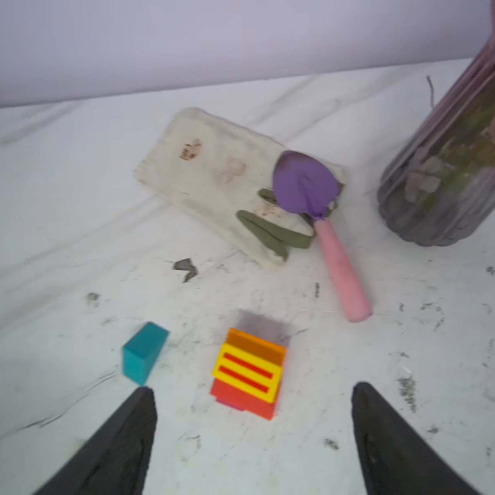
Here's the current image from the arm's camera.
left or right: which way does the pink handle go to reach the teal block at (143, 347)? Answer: left
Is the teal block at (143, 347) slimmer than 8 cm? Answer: Yes
